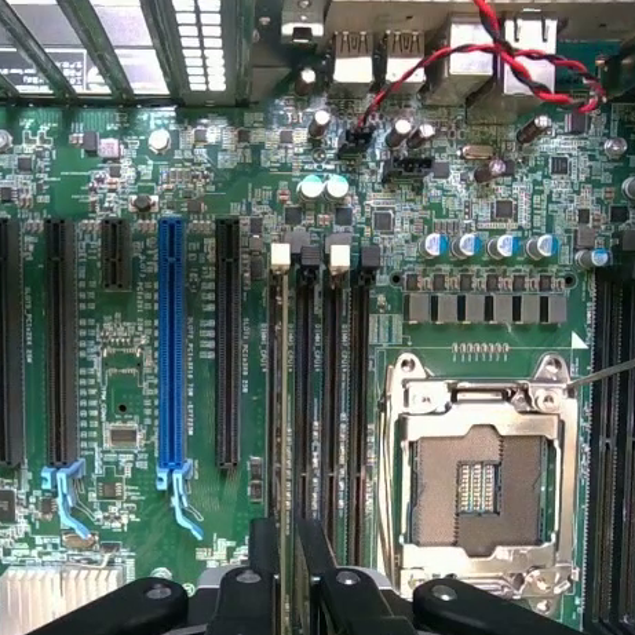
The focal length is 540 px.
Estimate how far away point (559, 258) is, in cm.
20.6
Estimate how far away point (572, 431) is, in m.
0.207
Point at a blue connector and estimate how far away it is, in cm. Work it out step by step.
Pixel: (172, 466)
Edges: (163, 219), (179, 523)
Span in the image = sqrt((179 - 163)^2 + (523 - 219)^2) = 304 px
Real span: about 10.8 cm
Distance from the camera = focal length * real span / span in the image = 540 * 10.8 / 304 = 19.2 cm
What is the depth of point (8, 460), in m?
0.196
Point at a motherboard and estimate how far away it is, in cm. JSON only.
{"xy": [175, 325], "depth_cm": 19.6}
